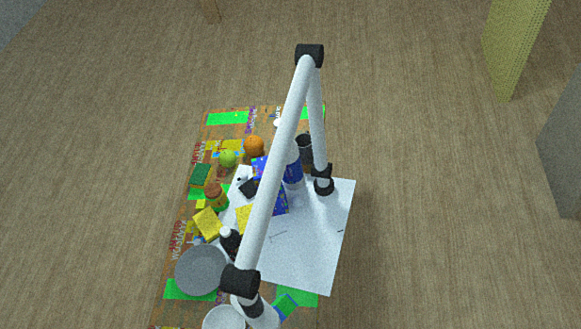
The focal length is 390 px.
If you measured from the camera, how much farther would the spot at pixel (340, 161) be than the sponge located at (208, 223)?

0.88m

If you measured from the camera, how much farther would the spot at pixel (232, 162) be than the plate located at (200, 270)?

0.20m

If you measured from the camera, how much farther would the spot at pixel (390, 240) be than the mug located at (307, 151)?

0.51m

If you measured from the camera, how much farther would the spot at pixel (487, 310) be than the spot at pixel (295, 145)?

0.42m

